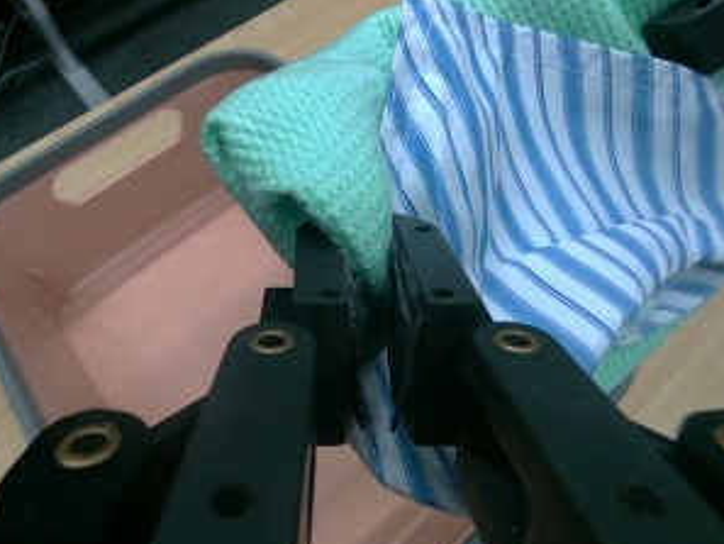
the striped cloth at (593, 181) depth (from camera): 13 cm
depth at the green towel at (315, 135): 10 cm
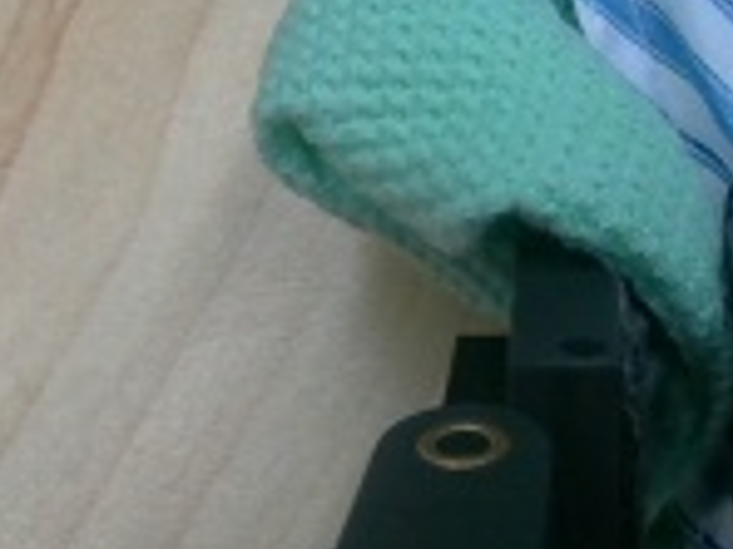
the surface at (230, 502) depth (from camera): 11 cm
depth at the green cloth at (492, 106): 9 cm
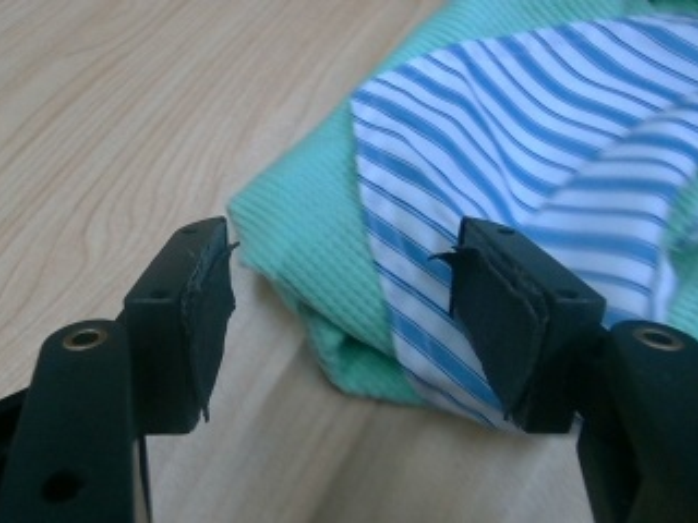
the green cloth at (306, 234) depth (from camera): 11 cm
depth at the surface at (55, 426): 5 cm
